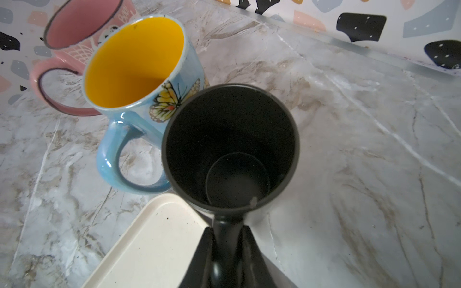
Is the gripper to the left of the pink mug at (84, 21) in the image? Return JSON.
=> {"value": false}
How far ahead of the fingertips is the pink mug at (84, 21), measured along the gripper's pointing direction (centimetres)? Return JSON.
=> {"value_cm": 15.8}
